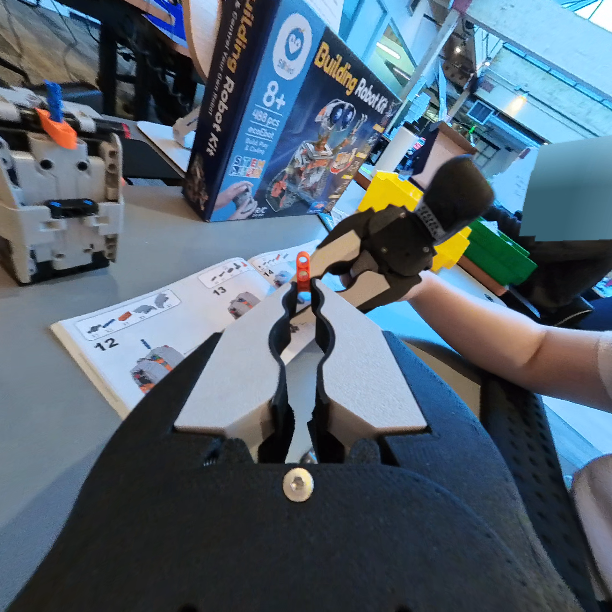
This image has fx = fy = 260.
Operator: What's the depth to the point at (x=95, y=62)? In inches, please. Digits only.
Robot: 94.1
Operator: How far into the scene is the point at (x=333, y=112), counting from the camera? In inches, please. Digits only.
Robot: 13.0
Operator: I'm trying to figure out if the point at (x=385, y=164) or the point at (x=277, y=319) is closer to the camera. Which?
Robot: point at (x=277, y=319)
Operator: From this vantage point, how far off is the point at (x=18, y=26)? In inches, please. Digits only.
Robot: 82.6
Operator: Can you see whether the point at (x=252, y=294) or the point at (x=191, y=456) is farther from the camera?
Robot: point at (x=252, y=294)
